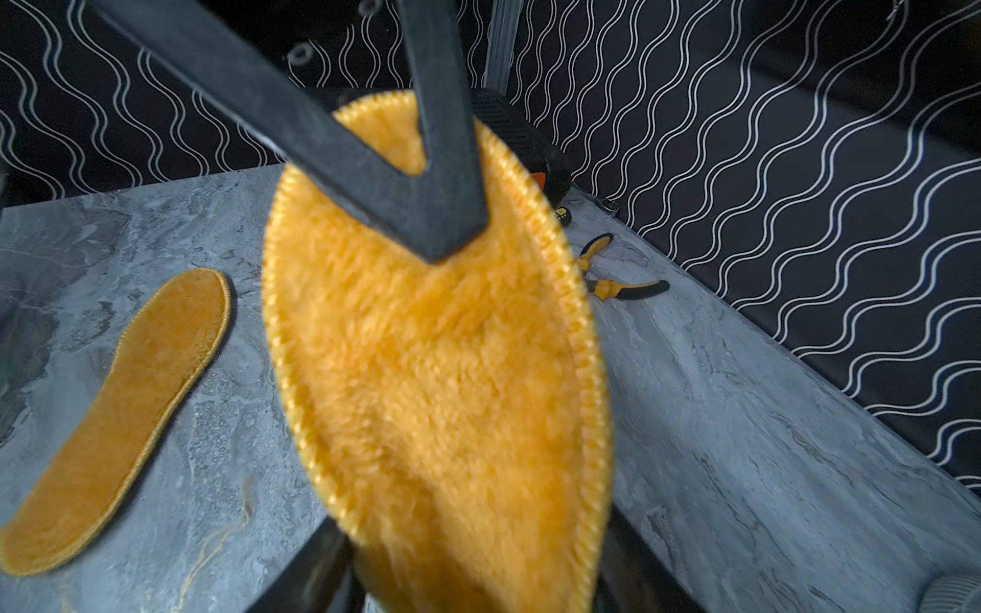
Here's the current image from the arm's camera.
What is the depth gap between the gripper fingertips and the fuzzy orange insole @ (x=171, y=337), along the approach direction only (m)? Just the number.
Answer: 0.192
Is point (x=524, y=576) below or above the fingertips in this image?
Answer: below
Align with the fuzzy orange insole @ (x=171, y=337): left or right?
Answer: left
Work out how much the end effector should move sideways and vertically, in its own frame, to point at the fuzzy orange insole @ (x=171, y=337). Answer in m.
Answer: 0.270 left / 0.075 down
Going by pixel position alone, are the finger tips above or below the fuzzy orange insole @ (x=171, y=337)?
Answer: below
